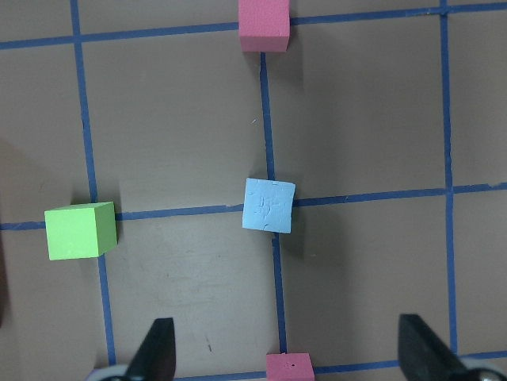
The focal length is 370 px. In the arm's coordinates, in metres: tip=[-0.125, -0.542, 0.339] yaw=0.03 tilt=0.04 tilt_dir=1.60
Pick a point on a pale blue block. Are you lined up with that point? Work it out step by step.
Pale blue block: pixel (268, 198)
Going straight down, the gripper lands at: (265, 221)
Gap right in the picture ≈ 0.003 m
Gap up in the picture ≈ 0.029 m
Picture right, in the arm's axes = (cos(yaw), sin(yaw)) = (cos(0.03), sin(0.03)) = (1.000, 0.030)
Picture up, in the arm's axes = (-sin(yaw), cos(yaw)) = (-0.030, 1.000)
Move = gap right × picture right + gap up × picture up = 0.003 × (1.000, 0.030) + 0.029 × (-0.030, 1.000) = (0.002, 0.029) m
Target = tip + move = (-0.125, -0.542) + (0.002, 0.029) = (-0.123, -0.513) m
Distance to move = √(0.002² + 0.029²) = 0.029 m
Lined up (within 0.02 m)? 0.029 ≥ 0.02, so no
